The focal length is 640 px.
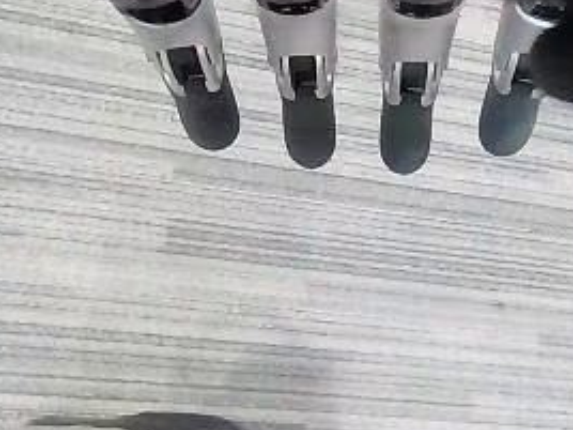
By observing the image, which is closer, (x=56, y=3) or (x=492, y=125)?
(x=492, y=125)

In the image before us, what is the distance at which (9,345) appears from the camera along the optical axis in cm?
57.4

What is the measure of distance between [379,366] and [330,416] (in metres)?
0.066

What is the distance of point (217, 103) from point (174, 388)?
1.448 ft

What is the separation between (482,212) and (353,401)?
23.4cm

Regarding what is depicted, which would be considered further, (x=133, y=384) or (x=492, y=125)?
(x=133, y=384)

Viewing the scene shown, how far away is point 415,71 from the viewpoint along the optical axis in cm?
17.2

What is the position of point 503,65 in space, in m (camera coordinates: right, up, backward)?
(0.053, 0.036, -0.159)

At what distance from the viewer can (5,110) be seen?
2.063 feet

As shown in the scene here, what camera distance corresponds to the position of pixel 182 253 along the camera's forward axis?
0.608m

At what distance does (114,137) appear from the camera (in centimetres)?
63.1

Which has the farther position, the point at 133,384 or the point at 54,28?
the point at 54,28

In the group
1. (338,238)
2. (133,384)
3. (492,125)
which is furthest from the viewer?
(338,238)

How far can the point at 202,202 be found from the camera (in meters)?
0.623

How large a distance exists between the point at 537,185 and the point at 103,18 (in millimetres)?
452

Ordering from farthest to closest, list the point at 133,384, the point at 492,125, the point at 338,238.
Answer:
the point at 338,238
the point at 133,384
the point at 492,125

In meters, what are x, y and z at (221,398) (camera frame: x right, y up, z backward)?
(-0.058, -0.165, -0.578)

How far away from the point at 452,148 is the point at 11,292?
16.94 inches

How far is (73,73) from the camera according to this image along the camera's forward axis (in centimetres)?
64.4

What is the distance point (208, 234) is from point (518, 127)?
45.6cm

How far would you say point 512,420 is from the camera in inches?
23.65

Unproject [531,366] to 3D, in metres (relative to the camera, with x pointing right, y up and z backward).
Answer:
(0.248, -0.152, -0.617)

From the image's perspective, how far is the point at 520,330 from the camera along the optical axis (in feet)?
2.050
